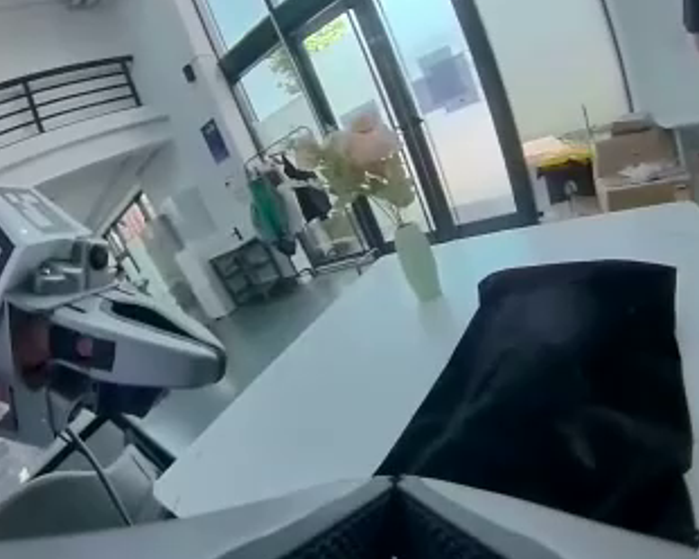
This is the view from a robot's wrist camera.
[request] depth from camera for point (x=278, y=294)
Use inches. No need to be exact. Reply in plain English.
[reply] The distance between the lens and point (x=278, y=294) is 161 in.
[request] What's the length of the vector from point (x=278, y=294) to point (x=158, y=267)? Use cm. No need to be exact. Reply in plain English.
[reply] The direct distance between point (x=278, y=294) and point (x=158, y=267) works out to 180 cm.
